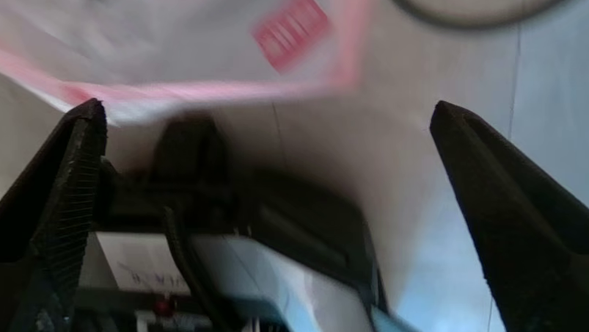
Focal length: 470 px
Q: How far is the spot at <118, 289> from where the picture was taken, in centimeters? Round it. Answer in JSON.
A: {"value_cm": 52}
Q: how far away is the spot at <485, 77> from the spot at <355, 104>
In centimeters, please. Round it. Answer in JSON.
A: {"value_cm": 16}
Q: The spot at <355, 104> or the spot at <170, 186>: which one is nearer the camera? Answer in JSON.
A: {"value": "spot at <170, 186>"}
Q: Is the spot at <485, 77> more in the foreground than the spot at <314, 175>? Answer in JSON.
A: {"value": true}
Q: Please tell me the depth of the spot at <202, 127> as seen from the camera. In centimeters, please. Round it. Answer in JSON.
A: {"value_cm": 65}
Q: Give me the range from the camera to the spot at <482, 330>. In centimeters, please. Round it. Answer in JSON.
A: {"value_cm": 88}
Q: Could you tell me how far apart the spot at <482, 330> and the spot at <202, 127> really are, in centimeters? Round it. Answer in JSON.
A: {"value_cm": 60}
